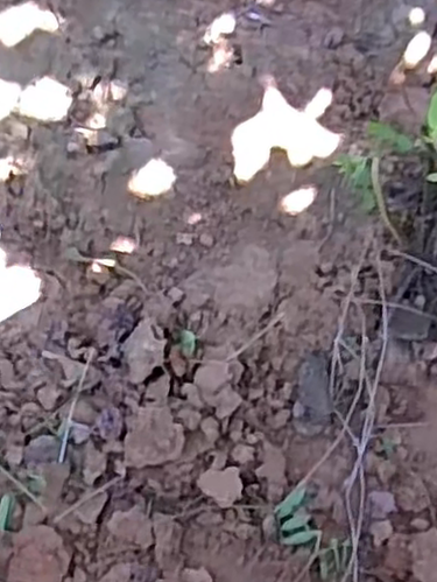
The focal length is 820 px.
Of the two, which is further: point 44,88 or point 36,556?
point 44,88

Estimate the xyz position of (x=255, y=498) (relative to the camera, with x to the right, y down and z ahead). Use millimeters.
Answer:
(25, 137, 530)

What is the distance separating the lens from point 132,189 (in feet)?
2.05

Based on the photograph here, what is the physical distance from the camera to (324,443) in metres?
0.56

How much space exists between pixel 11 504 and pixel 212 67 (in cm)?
36.9

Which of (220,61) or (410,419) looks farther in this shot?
(220,61)

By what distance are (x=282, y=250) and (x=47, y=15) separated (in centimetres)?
27.8

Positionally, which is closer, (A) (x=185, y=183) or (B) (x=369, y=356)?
(B) (x=369, y=356)

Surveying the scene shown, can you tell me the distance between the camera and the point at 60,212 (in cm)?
61.2

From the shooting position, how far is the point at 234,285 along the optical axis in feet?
1.96

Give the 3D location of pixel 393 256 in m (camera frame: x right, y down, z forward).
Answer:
(0.123, -0.024, 0.589)

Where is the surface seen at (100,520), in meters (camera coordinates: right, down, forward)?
(-0.077, 0.151, 0.521)

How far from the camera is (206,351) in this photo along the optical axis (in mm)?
572

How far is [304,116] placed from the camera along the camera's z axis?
65.1 centimetres

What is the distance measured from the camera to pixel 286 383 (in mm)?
572

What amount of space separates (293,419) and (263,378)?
3.6cm

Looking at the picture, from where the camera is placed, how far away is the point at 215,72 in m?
0.66

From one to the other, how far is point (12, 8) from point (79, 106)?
0.11 metres

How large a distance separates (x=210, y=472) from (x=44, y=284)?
0.18m

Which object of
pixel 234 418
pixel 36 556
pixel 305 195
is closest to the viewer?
pixel 36 556

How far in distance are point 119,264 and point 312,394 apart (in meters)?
0.17

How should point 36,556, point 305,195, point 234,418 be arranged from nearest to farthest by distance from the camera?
point 36,556 → point 234,418 → point 305,195

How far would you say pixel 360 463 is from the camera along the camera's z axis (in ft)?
1.81
